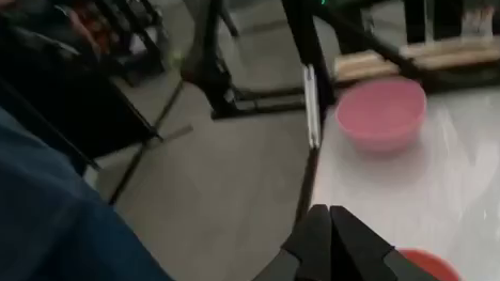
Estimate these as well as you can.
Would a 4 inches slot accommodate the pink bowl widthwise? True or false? false
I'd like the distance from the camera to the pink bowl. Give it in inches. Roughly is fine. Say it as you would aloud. twenty-four inches
